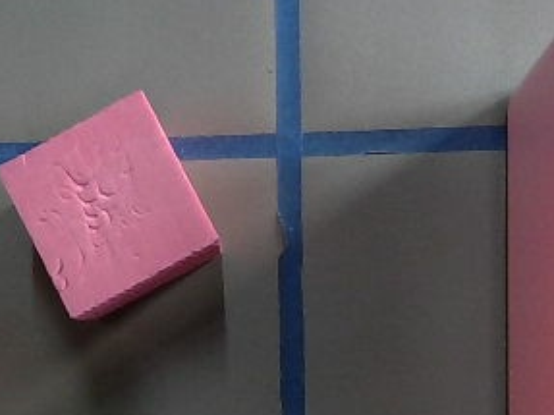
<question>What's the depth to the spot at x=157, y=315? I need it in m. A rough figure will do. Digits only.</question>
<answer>0.37</answer>
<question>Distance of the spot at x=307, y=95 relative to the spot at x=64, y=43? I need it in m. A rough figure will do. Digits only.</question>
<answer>0.11</answer>
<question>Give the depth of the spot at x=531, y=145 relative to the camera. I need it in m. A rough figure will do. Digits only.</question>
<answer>0.34</answer>
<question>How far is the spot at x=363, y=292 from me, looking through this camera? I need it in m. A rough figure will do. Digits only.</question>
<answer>0.37</answer>
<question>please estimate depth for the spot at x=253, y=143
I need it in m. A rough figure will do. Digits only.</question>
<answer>0.38</answer>
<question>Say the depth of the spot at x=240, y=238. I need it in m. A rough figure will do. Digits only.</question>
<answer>0.37</answer>
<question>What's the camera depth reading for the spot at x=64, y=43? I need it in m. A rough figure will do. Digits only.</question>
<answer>0.38</answer>
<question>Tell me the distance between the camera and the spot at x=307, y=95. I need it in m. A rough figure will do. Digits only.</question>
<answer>0.38</answer>
